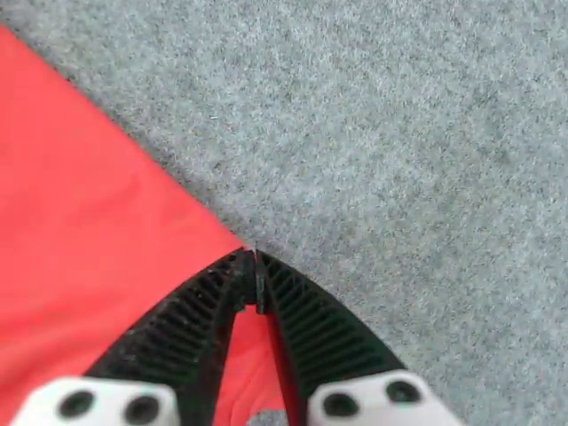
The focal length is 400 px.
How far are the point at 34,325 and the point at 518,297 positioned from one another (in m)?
0.23

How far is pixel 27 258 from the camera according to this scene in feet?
0.50

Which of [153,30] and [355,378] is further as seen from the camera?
[153,30]

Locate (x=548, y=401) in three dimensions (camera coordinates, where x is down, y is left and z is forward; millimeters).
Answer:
(115, -160, 238)

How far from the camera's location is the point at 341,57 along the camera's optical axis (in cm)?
18.6

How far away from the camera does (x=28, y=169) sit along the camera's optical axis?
0.15 m

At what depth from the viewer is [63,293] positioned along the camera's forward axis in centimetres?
15.4

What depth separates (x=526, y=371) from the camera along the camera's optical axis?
230 mm

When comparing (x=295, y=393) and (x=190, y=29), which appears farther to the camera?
(x=190, y=29)

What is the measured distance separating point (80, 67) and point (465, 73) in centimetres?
17.7

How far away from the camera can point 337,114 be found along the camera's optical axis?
18.8cm

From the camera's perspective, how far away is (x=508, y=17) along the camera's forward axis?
20.2 centimetres

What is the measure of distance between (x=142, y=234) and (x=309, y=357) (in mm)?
94

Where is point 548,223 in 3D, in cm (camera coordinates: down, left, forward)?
(0.9, -14.8, 22.1)

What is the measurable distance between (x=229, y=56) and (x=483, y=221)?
0.500 ft

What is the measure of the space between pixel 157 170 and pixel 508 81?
0.587 ft

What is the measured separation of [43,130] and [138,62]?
46 mm

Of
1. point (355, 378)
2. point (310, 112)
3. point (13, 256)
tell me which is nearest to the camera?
point (355, 378)

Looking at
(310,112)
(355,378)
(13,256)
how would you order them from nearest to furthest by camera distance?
(355,378), (13,256), (310,112)

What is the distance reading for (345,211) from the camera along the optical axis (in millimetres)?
195

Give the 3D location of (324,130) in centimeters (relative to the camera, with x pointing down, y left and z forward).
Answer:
(-3.6, -2.1, 18.8)

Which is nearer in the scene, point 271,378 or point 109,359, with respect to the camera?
point 109,359

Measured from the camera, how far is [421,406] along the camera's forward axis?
7.3 centimetres
